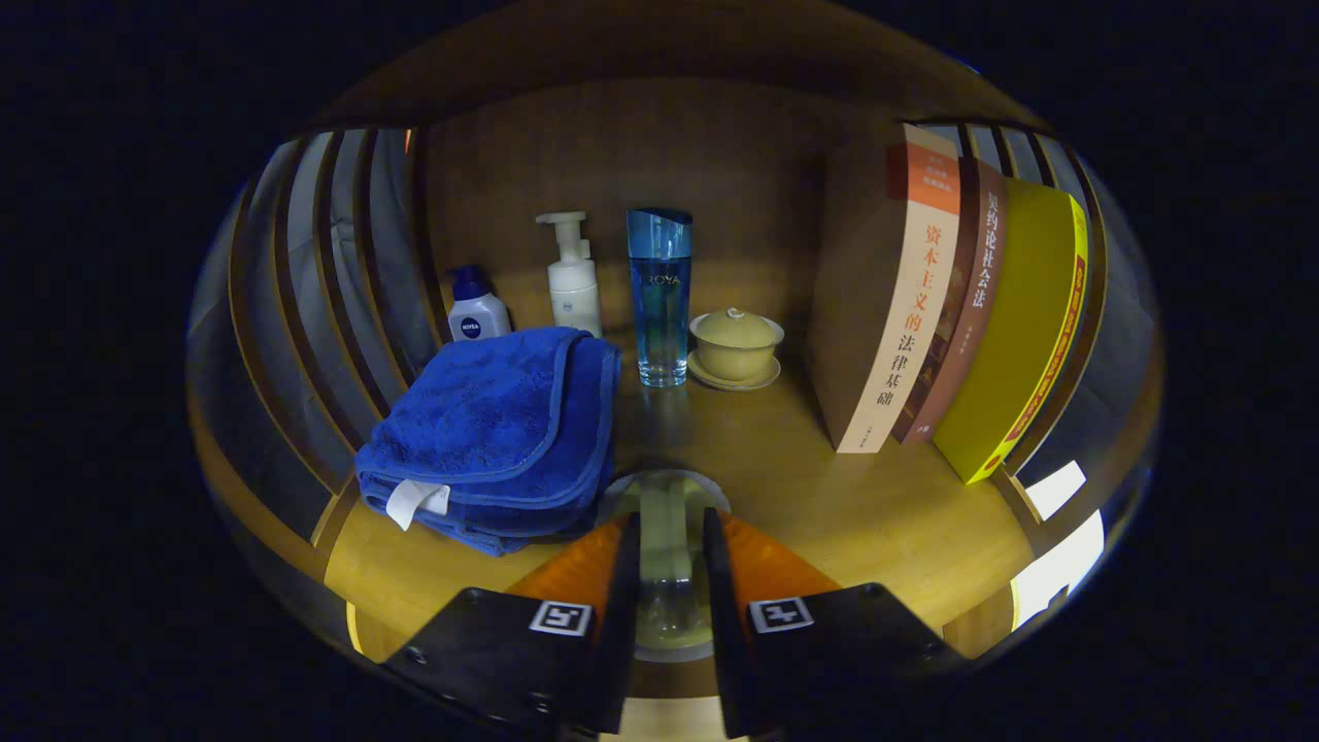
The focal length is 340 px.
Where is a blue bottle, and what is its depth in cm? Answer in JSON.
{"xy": [656, 225], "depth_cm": 23.0}
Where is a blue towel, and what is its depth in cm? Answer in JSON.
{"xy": [497, 429], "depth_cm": 17.8}
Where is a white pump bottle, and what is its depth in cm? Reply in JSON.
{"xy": [574, 290], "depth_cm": 29.3}
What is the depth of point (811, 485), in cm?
21.4
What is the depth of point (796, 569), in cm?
8.5
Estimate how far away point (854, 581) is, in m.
0.142
